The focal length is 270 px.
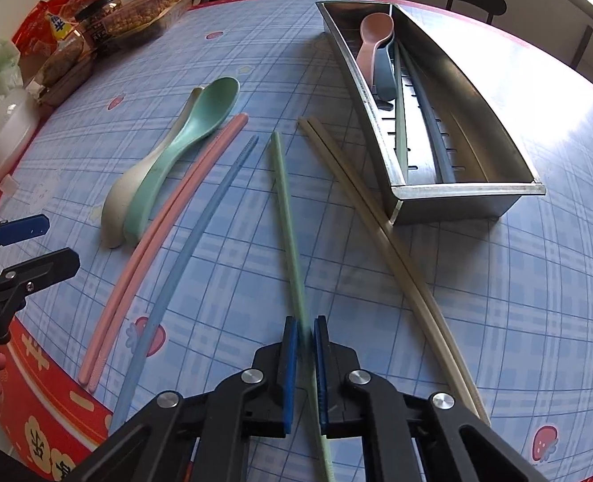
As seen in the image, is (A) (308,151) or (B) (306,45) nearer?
(A) (308,151)

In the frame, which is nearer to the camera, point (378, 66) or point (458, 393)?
point (458, 393)

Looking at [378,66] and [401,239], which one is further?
[378,66]

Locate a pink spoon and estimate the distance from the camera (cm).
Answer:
(374,33), 21.0 cm

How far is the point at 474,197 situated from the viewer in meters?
0.11

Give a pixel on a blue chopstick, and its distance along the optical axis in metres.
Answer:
(199,234), 0.155 metres

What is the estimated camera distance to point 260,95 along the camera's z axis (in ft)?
0.68

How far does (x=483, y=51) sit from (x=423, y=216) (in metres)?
0.32

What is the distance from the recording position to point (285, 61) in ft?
0.76

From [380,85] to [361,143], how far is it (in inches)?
2.36

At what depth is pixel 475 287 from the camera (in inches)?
5.00

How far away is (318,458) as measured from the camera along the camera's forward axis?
102mm

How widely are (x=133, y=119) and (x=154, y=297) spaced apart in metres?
0.20

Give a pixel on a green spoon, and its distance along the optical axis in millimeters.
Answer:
(190, 127), 185 millimeters

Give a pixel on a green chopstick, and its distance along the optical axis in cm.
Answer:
(287, 224), 15.2 cm

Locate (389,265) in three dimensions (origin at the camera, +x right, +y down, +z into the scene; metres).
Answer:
(0.049, 0.012, 0.138)

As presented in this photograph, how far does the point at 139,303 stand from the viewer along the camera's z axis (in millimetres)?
145

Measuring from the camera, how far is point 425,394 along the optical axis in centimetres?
10.9

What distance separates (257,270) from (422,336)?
0.09 metres

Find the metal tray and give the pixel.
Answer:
(461, 203)

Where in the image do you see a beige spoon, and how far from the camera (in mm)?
(127, 189), 162 mm

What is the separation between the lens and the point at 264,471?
0.331 feet

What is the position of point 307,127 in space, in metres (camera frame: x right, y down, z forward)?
(0.007, -0.079, 0.180)
